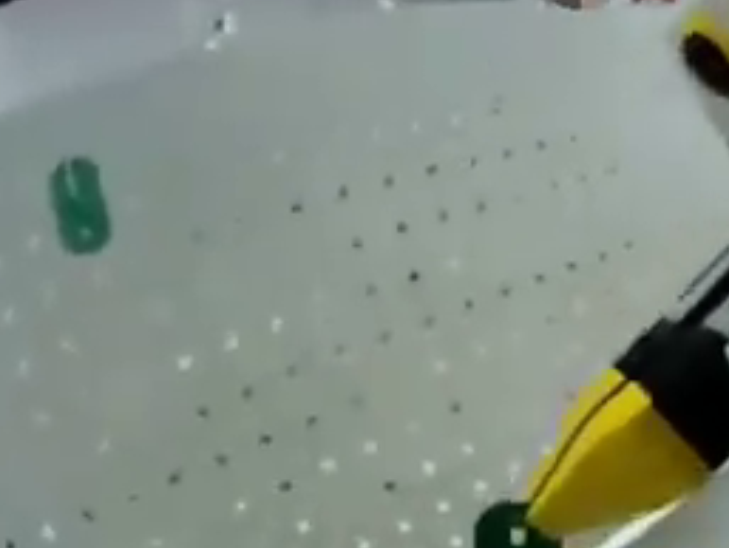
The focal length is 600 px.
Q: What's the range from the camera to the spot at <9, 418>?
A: I'd say 10.0 in.
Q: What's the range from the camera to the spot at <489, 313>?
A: I'd say 13.3 in.
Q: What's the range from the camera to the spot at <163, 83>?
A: I'd say 11.0 in.
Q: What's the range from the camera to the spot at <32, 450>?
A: I'd say 10.1 in.
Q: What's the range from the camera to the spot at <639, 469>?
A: I'd say 4.8 in.
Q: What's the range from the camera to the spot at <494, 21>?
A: I'd say 13.3 in.
